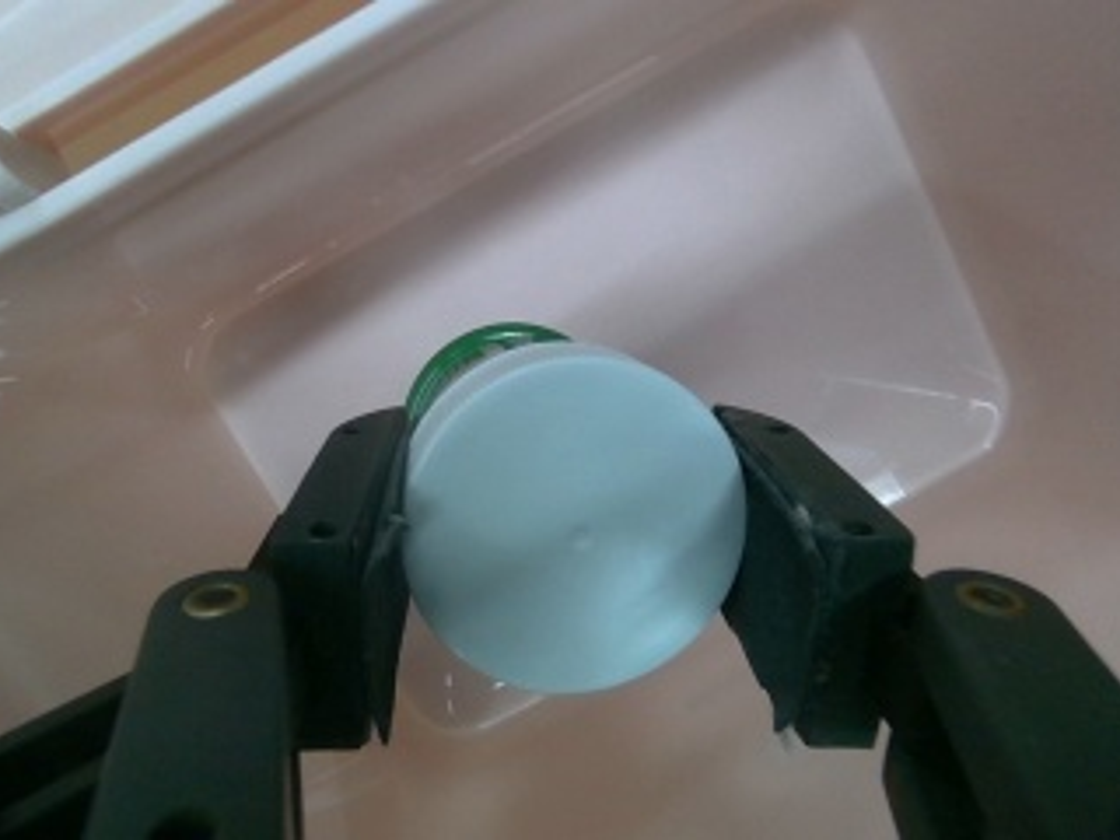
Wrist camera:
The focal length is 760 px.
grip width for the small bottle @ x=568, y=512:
4.1 cm
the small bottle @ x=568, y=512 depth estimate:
8.9 cm
